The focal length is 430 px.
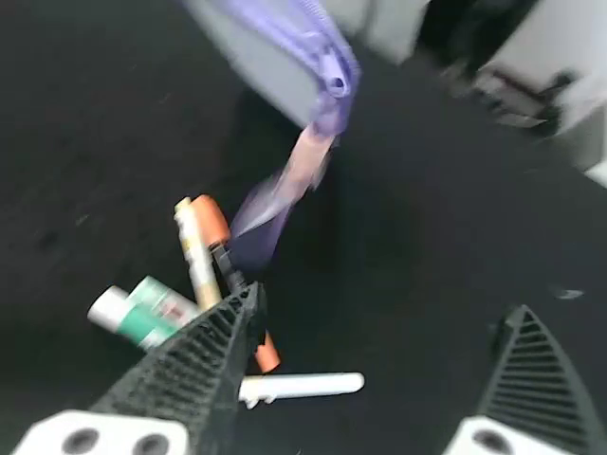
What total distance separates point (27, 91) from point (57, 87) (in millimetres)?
22

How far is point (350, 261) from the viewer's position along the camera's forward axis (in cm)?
34.2

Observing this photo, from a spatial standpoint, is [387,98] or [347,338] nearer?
[347,338]

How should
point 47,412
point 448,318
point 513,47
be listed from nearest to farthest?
point 47,412, point 448,318, point 513,47

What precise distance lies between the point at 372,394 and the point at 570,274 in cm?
21.7

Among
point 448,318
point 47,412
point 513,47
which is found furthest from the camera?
point 513,47

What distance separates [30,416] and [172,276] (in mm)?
115

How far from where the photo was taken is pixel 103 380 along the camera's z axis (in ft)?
0.887

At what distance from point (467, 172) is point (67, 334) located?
354mm

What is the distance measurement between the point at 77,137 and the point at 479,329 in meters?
0.349

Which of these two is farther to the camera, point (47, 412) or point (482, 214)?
point (482, 214)

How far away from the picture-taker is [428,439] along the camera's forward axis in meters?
0.296

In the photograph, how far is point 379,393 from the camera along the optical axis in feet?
0.993

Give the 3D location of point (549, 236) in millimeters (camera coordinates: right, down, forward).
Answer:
(229, 13, 394)

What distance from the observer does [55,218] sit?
0.307 meters

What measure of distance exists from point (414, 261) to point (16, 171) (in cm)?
31.2

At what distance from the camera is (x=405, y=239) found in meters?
0.361

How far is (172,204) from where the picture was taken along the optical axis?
33.1cm

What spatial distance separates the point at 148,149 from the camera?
0.347 m

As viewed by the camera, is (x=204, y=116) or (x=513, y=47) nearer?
(x=204, y=116)

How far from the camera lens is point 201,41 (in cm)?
40.9

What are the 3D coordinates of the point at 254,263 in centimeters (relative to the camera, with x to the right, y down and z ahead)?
(-3.3, 3.1, 32.4)

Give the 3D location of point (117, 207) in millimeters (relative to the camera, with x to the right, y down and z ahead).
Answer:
(-134, -11, 320)
